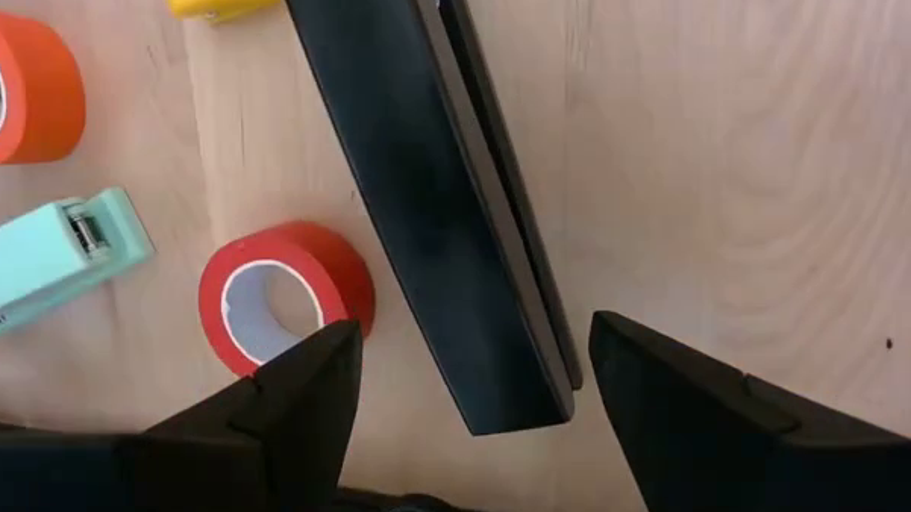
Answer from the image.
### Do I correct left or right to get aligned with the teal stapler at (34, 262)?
left

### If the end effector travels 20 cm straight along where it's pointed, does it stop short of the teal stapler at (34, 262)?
no

